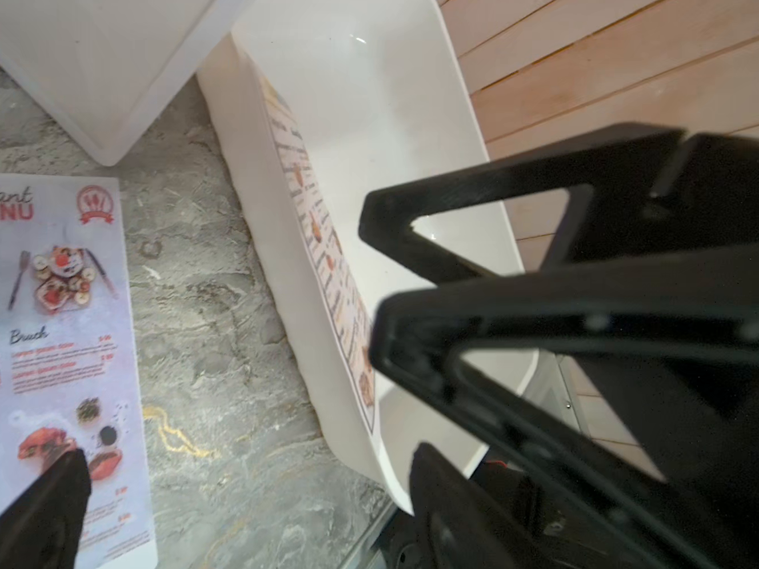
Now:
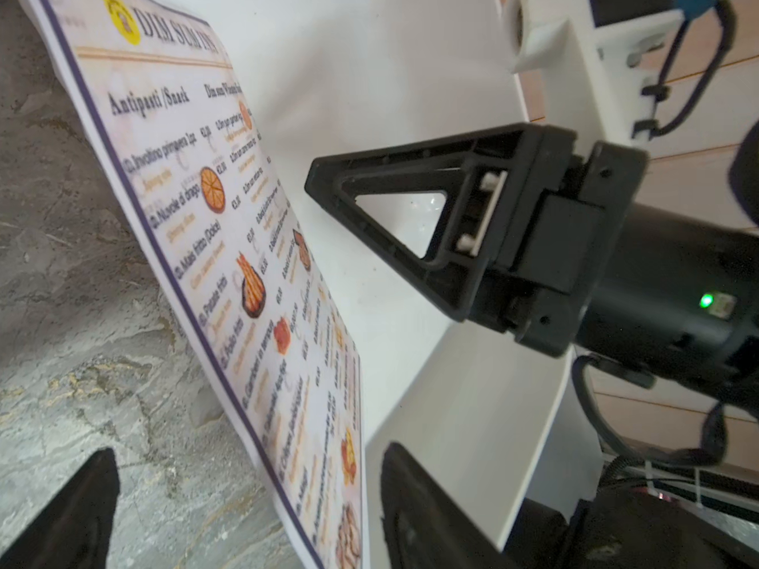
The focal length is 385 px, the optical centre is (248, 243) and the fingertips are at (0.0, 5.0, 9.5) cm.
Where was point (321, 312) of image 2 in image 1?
[351, 286]
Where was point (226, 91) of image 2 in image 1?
[298, 134]
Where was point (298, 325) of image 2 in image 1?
[343, 290]
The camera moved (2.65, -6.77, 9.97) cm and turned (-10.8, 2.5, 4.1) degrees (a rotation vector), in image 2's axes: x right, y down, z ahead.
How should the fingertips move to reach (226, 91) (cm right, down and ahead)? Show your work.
Match in image 1: (298, 134)
Lens distortion: small
Corrected for the turn = (298, 134) rotated by (10.8, -2.5, -4.1) degrees = (273, 48)
Shift in x = 273 − 226 = 47 px
Pixels from centre = 273 − 248 = 25 px
Depth = (focal length × move right − pixels from centre × move ahead) ÷ shift = (385 × 2.65 − 25 × 9.97) ÷ 47 = (1020.25 − 249.25) ÷ 47 = 771 ÷ 47 = 16.4 cm
Right of the camera ≈ -1.0 cm
Down from the camera ≈ -6.1 cm
From the fingertips = (right, down, depth) − fingertips = (-1.0, -6.1, 16.4) − (0.0, 5.0, 9.5) = (-1.0, -11.1, 6.9) cm
Between the fingers? no
